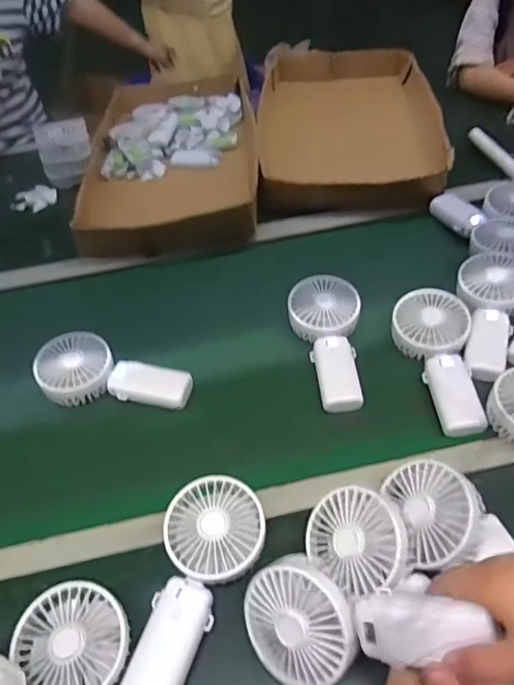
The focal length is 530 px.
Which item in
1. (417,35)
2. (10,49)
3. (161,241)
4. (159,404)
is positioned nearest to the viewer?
(159,404)

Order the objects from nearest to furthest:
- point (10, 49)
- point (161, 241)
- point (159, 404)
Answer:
point (159, 404) < point (161, 241) < point (10, 49)

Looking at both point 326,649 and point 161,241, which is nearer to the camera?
point 326,649

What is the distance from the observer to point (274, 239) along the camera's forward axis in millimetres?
844

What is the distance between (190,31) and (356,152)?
1.025 meters

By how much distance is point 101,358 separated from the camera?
0.630 m

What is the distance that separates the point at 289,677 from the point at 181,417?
0.967 feet

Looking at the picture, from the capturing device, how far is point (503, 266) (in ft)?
2.182

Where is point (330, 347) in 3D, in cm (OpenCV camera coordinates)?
(8.6, 0.5, 62.4)

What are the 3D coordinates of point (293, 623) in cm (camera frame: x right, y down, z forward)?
(2.7, 20.9, 39.7)

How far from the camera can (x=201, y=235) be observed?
0.824 metres

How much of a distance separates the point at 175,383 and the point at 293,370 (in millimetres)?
143

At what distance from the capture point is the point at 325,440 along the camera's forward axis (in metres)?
0.624

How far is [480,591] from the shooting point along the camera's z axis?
1.105ft

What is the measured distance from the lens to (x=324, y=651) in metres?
0.383

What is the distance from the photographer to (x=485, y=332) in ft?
2.030

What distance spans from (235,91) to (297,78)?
148mm

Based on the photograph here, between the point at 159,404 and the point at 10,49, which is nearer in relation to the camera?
the point at 159,404

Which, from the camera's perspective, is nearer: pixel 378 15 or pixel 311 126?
pixel 311 126

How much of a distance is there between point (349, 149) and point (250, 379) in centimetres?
72.0

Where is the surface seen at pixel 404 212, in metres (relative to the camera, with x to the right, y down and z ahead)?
(0.225, -0.198, 0.815)

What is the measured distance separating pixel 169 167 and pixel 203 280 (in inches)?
9.56

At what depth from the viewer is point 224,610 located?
44.3 centimetres
